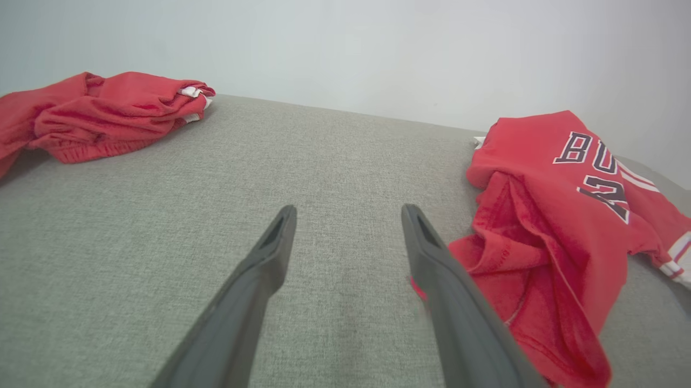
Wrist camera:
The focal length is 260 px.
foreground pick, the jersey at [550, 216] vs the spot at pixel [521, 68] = jersey at [550, 216]
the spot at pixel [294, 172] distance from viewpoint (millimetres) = 255
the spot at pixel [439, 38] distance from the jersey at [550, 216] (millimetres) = 493
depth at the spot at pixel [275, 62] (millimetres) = 541
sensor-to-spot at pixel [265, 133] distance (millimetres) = 309
